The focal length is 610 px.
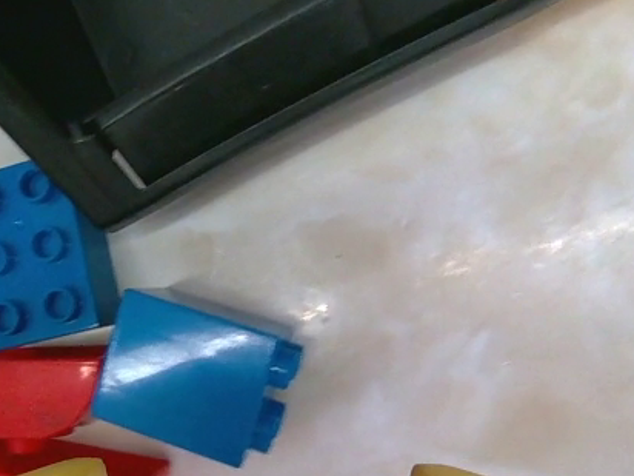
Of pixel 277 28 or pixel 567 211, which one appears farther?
pixel 567 211

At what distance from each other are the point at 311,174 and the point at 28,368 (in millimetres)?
89

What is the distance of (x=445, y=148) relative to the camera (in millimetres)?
167

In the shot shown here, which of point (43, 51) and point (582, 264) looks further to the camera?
point (582, 264)

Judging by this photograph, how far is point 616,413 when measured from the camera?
0.16 metres

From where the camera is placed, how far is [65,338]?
162 mm

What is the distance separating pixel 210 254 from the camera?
0.17 m

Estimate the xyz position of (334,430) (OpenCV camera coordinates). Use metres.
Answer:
(0.005, 0.052, 0.163)

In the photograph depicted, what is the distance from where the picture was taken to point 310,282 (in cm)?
16.6

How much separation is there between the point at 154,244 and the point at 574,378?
4.63 inches

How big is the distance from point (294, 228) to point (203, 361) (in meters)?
0.05

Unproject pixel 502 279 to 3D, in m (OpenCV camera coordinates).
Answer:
(0.048, 0.011, 0.163)

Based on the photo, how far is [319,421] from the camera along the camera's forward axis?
0.16 metres

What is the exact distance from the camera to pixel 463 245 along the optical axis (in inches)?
6.48

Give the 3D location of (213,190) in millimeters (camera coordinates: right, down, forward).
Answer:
(-29, -13, 170)

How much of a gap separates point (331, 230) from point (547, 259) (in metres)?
0.06

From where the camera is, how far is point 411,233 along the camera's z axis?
0.544ft

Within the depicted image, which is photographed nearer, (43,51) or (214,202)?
(43,51)

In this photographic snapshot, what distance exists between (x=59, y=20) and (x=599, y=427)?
0.572 ft

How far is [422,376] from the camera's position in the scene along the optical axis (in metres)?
0.16
